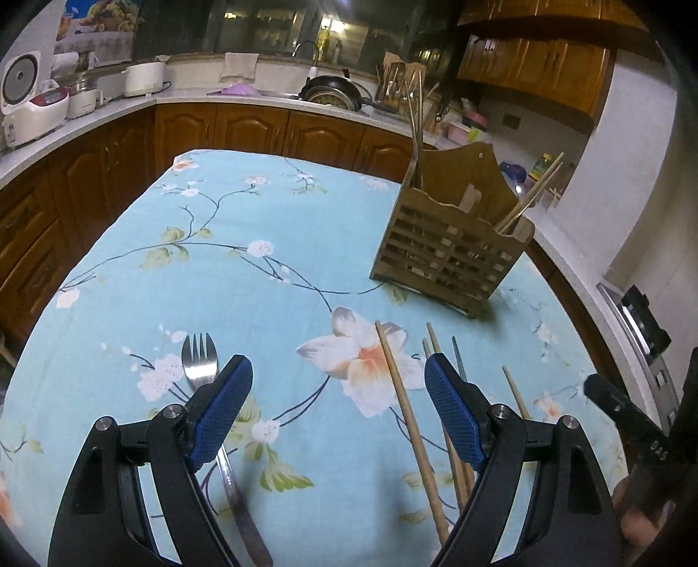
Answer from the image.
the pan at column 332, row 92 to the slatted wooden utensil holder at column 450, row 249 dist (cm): 118.8
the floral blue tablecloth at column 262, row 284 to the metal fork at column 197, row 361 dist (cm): 10.4
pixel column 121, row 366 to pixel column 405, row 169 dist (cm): 137.0
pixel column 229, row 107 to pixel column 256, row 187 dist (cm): 94.3
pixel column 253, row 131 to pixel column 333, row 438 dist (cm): 128.3
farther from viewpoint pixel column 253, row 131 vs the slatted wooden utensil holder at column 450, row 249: pixel column 253, row 131
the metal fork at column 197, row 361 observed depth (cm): 18.1
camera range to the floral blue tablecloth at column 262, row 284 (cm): 25.9
